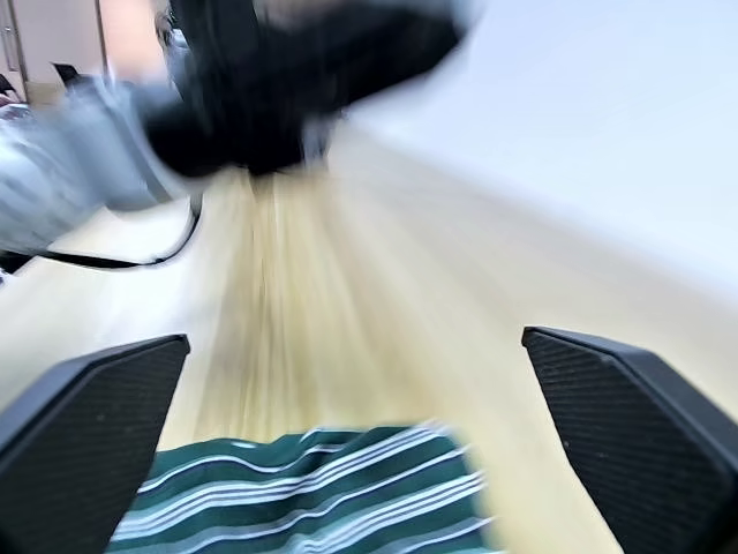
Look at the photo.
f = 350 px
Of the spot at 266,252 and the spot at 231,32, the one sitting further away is the spot at 266,252.
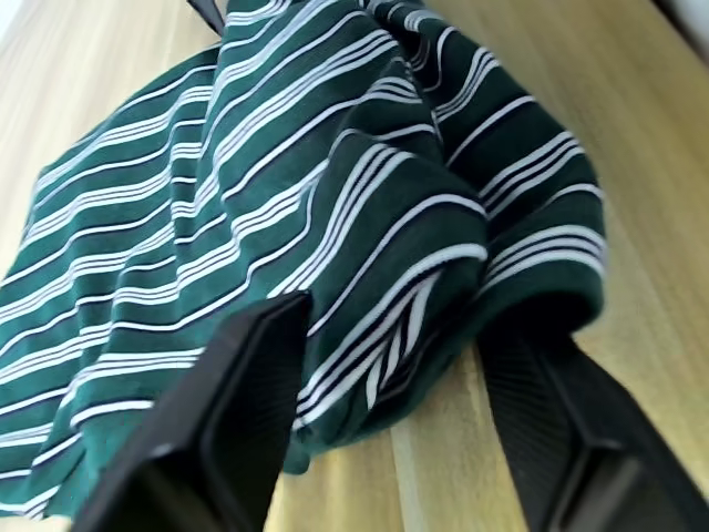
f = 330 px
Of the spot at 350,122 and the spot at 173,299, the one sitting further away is the spot at 173,299.
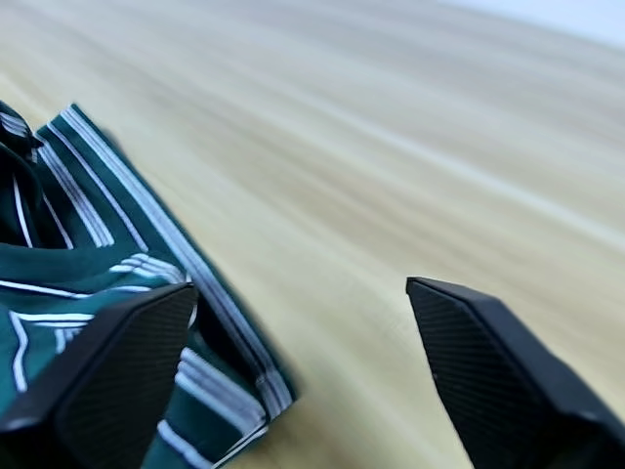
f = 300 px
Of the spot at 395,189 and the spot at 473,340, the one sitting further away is the spot at 395,189.
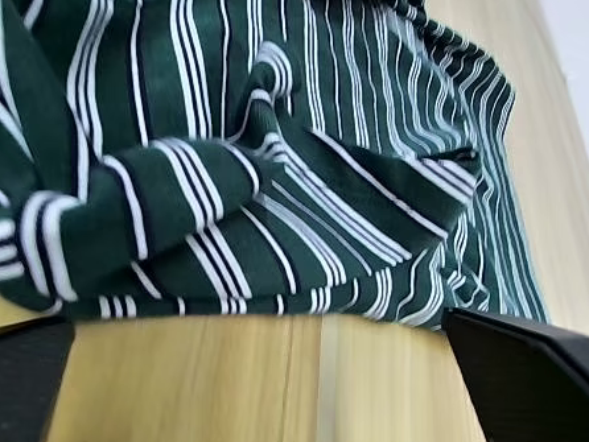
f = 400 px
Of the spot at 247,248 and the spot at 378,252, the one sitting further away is the spot at 378,252.
